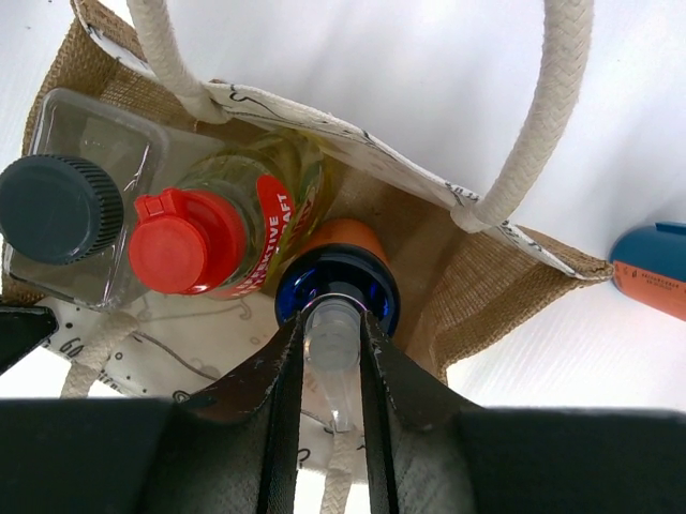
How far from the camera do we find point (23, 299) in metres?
0.17

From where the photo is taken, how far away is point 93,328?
0.18m

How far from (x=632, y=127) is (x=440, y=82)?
13.9cm

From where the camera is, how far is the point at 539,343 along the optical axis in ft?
1.06

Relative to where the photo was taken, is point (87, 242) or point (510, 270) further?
point (510, 270)

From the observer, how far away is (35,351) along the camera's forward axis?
33.0 cm

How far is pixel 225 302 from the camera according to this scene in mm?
237

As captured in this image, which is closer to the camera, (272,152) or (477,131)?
(272,152)

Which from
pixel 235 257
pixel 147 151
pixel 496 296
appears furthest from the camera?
pixel 496 296

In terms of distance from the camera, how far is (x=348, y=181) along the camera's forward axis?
300 millimetres

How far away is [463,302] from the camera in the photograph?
20.7 centimetres

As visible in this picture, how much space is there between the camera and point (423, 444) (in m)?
0.04

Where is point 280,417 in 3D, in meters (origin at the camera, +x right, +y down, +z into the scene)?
(-0.010, 0.025, 0.067)

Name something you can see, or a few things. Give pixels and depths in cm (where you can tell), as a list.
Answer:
- orange bottle [311,291]
- blue-capped bottle [652,273]: 26.4 cm
- yellow bottle [230,241]: 11.8 cm

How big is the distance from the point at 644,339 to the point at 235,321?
12.08 inches

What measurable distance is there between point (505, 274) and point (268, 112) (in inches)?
4.92

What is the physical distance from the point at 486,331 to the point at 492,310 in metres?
0.01

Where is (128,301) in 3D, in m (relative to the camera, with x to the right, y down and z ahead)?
(-0.084, 0.016, 0.163)
